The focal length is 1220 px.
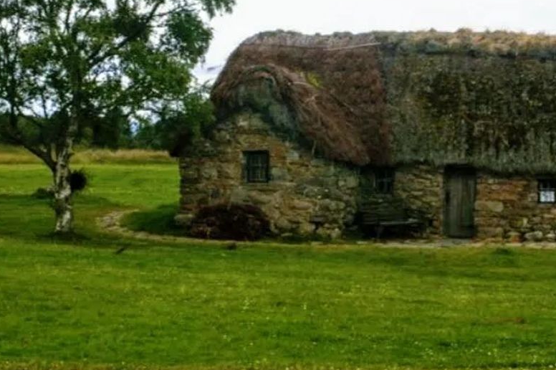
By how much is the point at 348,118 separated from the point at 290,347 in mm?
24879

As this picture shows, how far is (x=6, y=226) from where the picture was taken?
153 ft

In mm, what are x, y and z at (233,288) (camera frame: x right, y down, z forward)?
(-1082, 2549, 30373)

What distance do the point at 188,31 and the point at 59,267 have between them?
45.8 feet

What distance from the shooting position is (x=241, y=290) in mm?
29959

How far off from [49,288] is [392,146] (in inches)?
812

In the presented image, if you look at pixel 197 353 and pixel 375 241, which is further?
pixel 375 241

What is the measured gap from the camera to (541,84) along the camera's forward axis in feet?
153

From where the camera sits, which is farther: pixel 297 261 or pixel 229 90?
pixel 229 90

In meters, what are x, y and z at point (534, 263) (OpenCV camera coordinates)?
(8.05, 2.47, 38.21)

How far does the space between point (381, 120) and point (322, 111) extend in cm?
256

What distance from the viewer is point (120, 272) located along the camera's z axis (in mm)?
32696

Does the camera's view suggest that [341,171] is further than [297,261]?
Yes

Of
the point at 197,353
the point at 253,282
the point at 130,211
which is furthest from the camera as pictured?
the point at 130,211

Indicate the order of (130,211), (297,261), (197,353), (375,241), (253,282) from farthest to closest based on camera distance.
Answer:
(130,211) > (375,241) > (297,261) > (253,282) > (197,353)

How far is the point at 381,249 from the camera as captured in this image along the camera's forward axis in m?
41.5

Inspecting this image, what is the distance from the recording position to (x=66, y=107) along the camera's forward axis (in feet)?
140

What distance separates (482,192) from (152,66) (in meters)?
13.8

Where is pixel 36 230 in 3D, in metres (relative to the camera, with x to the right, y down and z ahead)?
(-8.90, 1.66, 45.48)

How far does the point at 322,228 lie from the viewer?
1789 inches

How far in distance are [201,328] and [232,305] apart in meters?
2.95

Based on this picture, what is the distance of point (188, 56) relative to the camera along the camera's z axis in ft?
148

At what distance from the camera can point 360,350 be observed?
22.8 meters
